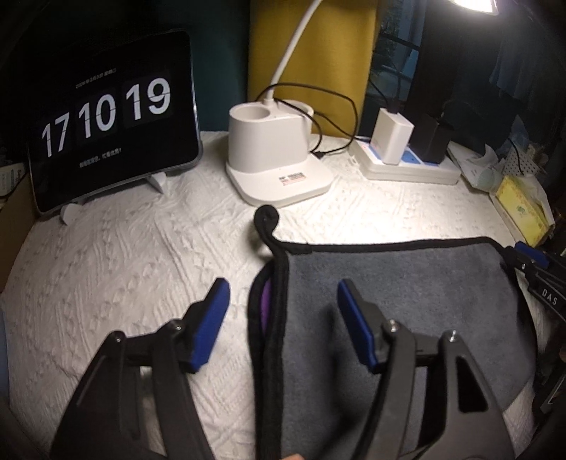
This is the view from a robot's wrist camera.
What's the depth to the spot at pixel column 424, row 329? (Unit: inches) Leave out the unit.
4.8
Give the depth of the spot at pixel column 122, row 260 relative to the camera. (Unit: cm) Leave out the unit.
14.8
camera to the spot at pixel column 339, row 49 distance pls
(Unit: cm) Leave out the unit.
17.1
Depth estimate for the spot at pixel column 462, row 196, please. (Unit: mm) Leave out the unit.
252
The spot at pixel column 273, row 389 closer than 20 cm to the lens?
Yes.
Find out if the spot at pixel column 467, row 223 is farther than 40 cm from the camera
No.
